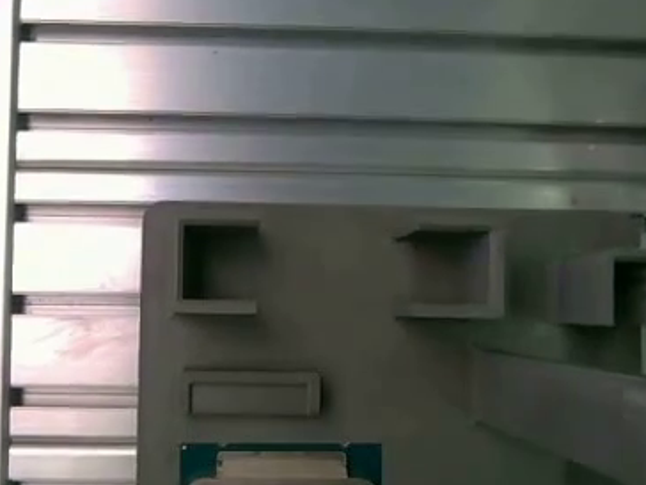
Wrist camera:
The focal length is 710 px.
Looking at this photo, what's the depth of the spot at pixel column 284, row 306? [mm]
300 mm
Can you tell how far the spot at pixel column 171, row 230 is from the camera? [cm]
25.8 cm
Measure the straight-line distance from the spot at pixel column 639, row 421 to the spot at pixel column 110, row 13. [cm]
25.7 cm
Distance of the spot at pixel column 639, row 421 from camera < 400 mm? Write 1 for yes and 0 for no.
1
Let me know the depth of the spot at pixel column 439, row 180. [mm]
322 mm
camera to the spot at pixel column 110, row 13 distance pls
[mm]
306 mm
